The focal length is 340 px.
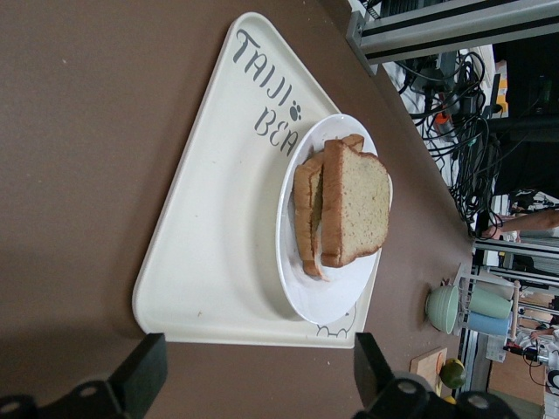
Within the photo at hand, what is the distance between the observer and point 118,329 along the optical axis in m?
0.21

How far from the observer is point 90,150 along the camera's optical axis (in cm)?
19.2

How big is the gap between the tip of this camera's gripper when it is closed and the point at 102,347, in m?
0.11

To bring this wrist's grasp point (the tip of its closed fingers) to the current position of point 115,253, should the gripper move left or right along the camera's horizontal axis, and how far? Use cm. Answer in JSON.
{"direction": "left", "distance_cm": 9.3}

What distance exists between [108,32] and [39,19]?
0.03 meters

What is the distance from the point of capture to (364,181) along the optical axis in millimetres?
345

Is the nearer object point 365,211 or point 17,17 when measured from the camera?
point 17,17

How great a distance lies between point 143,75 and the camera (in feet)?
0.70

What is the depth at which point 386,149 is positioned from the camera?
0.54 metres

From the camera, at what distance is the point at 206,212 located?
261 millimetres

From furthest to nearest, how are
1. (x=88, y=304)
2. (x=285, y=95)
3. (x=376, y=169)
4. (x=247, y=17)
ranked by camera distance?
(x=376, y=169), (x=285, y=95), (x=247, y=17), (x=88, y=304)

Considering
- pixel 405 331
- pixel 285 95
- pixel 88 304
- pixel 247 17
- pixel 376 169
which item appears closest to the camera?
pixel 88 304

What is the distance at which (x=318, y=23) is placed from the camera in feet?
1.18

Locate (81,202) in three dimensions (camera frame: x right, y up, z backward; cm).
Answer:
(-11.4, 0.6, -19.0)

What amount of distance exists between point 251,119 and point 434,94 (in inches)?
19.80

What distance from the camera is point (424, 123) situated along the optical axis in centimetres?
69.6

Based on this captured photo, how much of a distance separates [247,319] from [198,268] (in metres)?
0.08

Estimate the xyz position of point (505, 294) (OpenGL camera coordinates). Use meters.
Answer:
(0.685, -0.251, -1.031)

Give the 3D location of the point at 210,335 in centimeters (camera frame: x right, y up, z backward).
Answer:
(-5.8, -9.9, -27.3)

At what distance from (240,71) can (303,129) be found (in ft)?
0.32

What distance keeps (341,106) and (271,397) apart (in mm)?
340

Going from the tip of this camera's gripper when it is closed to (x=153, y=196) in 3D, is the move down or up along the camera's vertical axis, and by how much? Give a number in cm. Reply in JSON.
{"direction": "up", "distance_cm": 7.3}

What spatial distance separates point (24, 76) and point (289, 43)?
0.23 metres

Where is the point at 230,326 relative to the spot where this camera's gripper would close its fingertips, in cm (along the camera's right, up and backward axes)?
(-3.5, -3.6, -12.7)

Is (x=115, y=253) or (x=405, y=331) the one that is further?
(x=405, y=331)

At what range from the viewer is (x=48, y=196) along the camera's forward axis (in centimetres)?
17.7

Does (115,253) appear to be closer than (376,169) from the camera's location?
Yes
